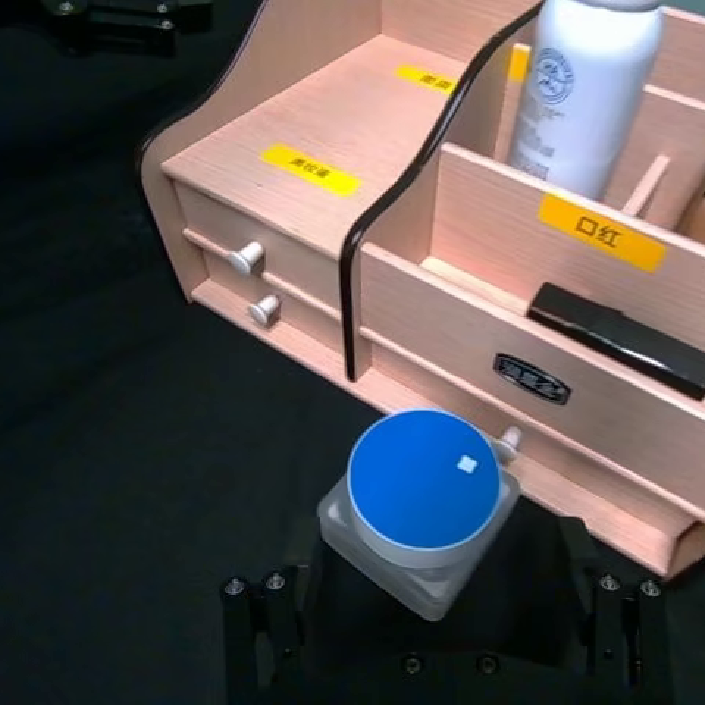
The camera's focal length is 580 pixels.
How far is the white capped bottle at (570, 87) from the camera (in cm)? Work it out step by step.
Actual size ≈ 4.2 cm
Edges: (526, 78), (638, 102)
Size in pixels = √((638 − 526)² + (102 − 78)²) = 115 px
Depth = focal length × actual size ÷ size in pixels = 580 × 4.2 ÷ 115 = 21.2 cm
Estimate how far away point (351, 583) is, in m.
0.228
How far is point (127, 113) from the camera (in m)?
0.428
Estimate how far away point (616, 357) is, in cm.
23.1
